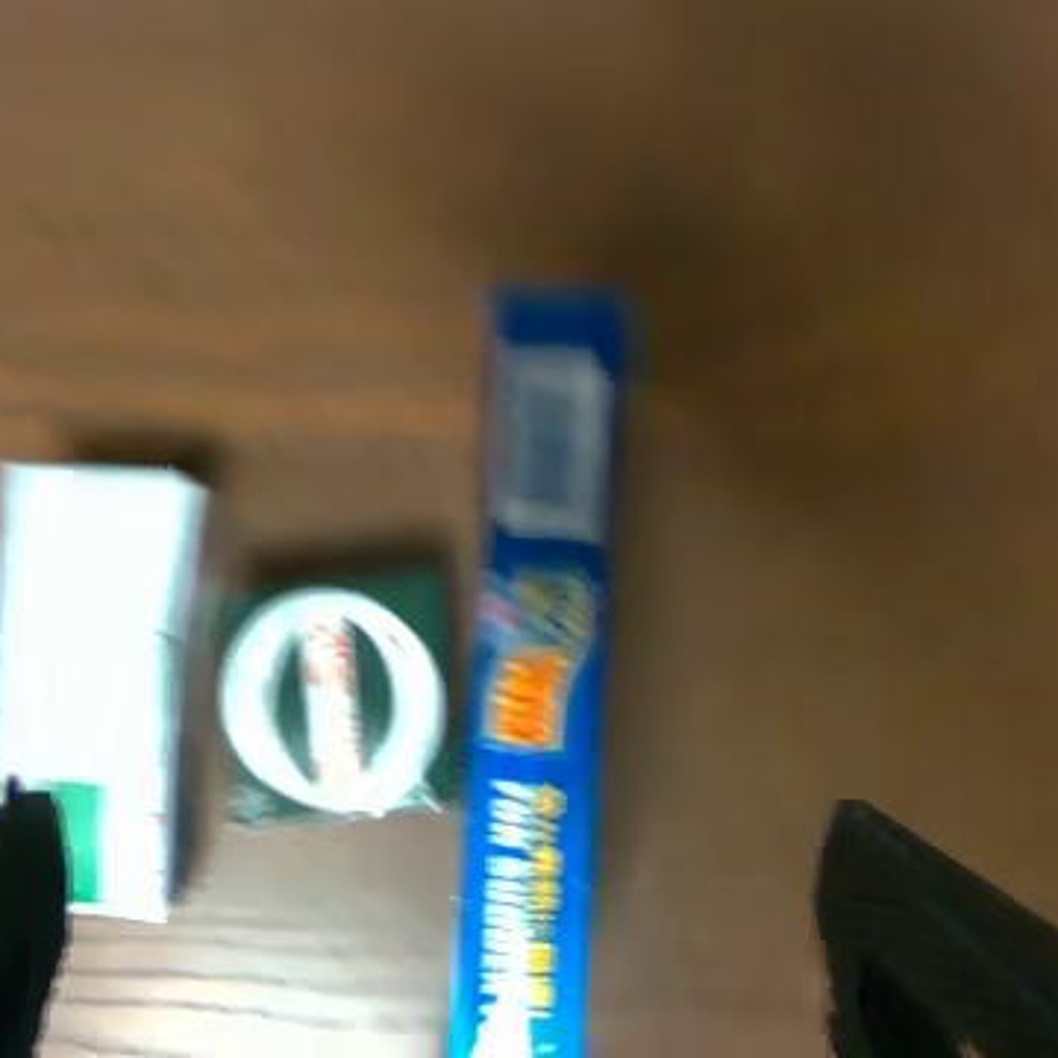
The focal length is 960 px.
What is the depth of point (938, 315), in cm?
28.3
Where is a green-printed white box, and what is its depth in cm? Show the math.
Location: (92, 524)
Opposite edges: (79, 908), (102, 465)
Span in pixels = sqrt((102 - 79)^2 + (908 - 465)^2) = 444 px
True span: about 11.8 cm
Distance = focal length * true span / span in pixels = 960 * 11.8 / 444 = 25.5 cm
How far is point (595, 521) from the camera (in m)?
0.18
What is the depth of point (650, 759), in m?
0.27
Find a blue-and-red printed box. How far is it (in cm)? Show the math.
Location: (562, 351)
Opposite edges: (477, 670), (603, 678)
Span in pixels = sqrt((603 - 477)^2 + (678 - 670)^2) = 126 px
True span: about 2.3 cm
Distance = focal length * true span / span in pixels = 960 * 2.3 / 126 = 17.5 cm
